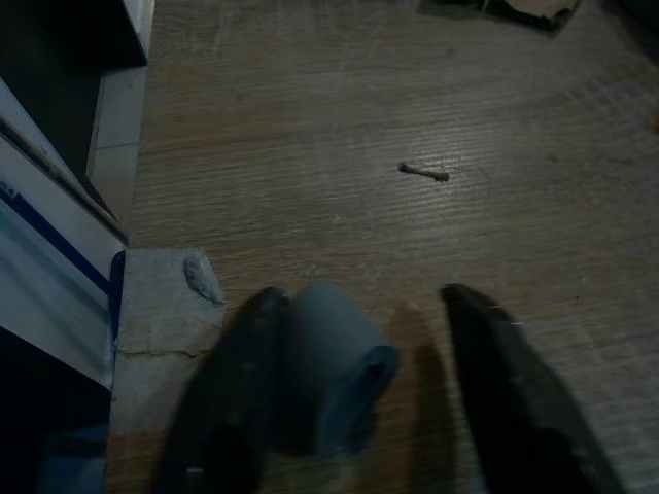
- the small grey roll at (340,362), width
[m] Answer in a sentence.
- In reality, the small grey roll at (340,362) is 0.023 m wide.
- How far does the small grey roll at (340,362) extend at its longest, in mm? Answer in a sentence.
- The estimated length of the small grey roll at (340,362) is 36 mm.
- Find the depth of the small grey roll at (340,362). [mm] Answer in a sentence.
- The camera is separated from the small grey roll at (340,362) by 85 mm.
